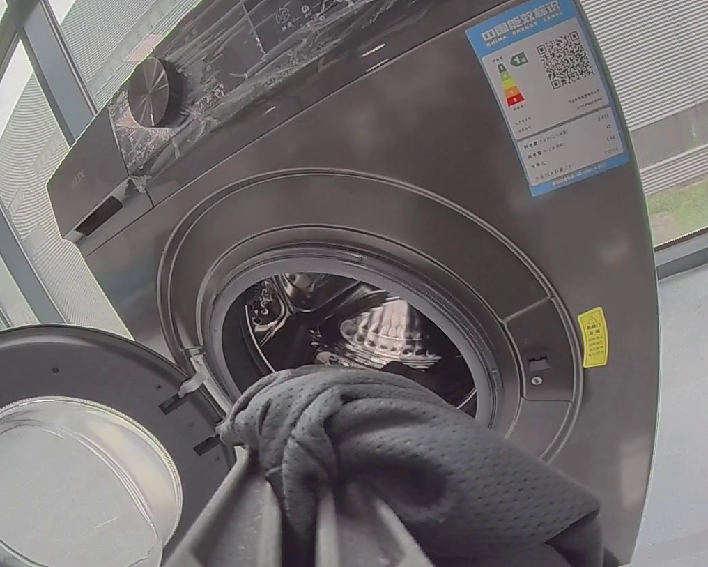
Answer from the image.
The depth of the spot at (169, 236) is 34 cm.
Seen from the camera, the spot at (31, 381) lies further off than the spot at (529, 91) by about 13 cm.
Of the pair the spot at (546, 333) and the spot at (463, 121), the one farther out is the spot at (546, 333).
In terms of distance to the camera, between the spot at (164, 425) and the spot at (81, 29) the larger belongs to the spot at (81, 29).
